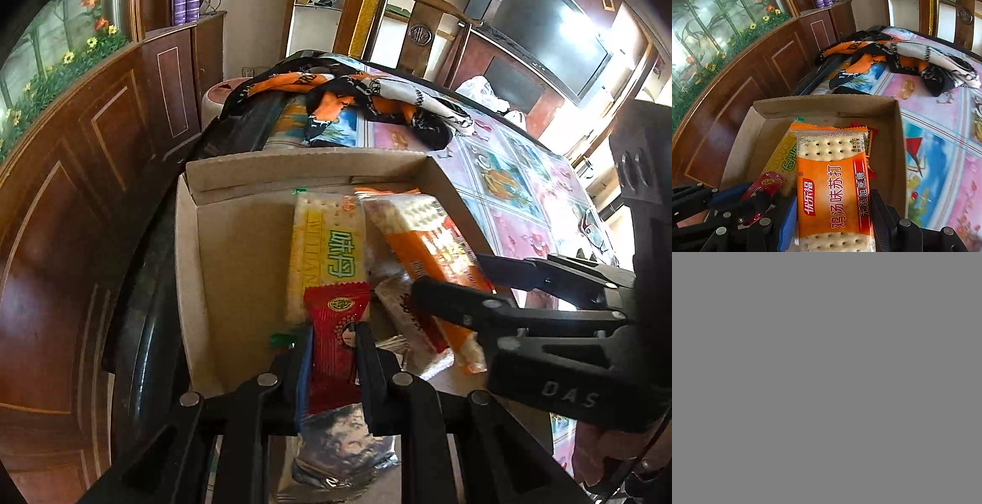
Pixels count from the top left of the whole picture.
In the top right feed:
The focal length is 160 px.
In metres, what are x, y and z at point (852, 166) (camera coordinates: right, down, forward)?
(0.020, 0.030, 0.114)

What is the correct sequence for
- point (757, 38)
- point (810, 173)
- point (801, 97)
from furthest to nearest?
point (757, 38) > point (801, 97) > point (810, 173)

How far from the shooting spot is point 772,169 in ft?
0.54

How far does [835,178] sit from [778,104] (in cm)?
14.2

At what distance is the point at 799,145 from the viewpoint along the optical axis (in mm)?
125

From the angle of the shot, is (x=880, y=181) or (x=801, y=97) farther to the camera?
(x=801, y=97)

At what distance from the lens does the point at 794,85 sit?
3.812 feet

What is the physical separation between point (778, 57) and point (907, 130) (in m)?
1.00

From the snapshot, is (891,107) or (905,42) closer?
(891,107)

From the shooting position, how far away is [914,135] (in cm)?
17.9

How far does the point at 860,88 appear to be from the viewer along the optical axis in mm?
253

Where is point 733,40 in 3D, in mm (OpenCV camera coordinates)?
(-551, -534, 697)

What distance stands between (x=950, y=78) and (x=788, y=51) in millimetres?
1049

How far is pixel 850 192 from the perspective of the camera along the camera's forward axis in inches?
4.03

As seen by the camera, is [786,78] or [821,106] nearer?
[821,106]

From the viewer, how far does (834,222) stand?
90 millimetres

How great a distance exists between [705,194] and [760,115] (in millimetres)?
153

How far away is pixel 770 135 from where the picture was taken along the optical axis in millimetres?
223

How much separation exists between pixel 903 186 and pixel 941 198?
0.07 m

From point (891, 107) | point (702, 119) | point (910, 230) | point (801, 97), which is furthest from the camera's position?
point (702, 119)

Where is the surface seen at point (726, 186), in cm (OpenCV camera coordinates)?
(-13.5, 7.3, 16.3)

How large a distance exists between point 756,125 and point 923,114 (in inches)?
9.89

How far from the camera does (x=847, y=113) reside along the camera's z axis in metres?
0.20
